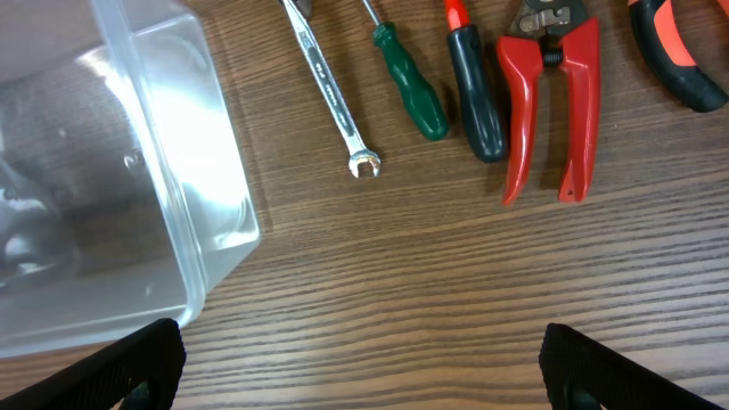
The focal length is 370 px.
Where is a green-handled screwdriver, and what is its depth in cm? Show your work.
Pixel: (407, 84)
Opposite edges: (391, 75), (415, 62)
Apparent size = sqrt((415 - 391)^2 + (75 - 62)^2) = 27 px
Actual size ≈ 1.6 cm
Depth = focal length * actual size / apparent size = 370 * 1.6 / 27 = 21.9 cm
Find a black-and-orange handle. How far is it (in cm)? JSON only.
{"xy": [672, 57], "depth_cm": 18.6}
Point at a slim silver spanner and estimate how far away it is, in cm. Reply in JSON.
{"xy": [330, 97], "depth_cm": 22.1}
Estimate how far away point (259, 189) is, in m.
0.257
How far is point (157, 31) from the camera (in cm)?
24.7
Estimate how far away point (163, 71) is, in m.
0.251
